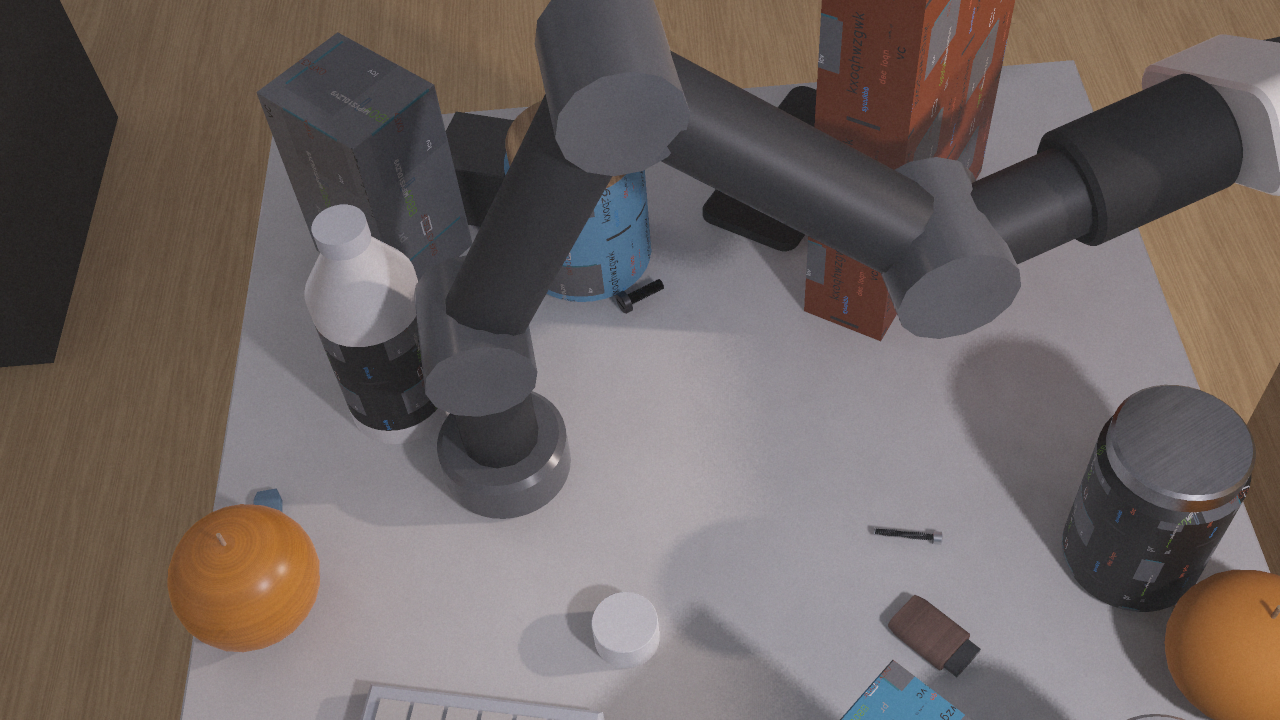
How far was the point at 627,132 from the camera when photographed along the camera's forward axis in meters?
0.585

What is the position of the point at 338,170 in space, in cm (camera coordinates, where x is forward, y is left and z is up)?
(83.0, 18.7, 11.8)

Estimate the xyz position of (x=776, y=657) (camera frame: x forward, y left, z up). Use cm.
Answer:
(74.3, -7.6, -16.5)

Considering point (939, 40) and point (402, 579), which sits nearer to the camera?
point (939, 40)

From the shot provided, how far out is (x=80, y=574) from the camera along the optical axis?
5.194 ft

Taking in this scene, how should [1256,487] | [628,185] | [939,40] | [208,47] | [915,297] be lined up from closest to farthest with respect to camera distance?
[915,297] → [939,40] → [628,185] → [1256,487] → [208,47]

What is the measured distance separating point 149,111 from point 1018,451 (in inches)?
65.46

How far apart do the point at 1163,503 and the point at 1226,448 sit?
1.71 inches

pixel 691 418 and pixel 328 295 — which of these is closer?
pixel 328 295

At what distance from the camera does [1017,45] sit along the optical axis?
204.2cm

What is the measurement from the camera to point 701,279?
0.912m

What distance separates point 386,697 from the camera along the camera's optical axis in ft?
2.389

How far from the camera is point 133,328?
180.9 centimetres

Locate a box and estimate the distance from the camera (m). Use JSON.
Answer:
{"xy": [369, 148], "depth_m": 0.807}

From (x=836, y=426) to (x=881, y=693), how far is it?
263 millimetres

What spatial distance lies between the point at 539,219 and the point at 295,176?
31.2 cm

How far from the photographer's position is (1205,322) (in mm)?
1704

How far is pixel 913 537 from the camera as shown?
0.778 metres

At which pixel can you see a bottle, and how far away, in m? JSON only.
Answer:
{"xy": [370, 327], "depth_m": 0.753}
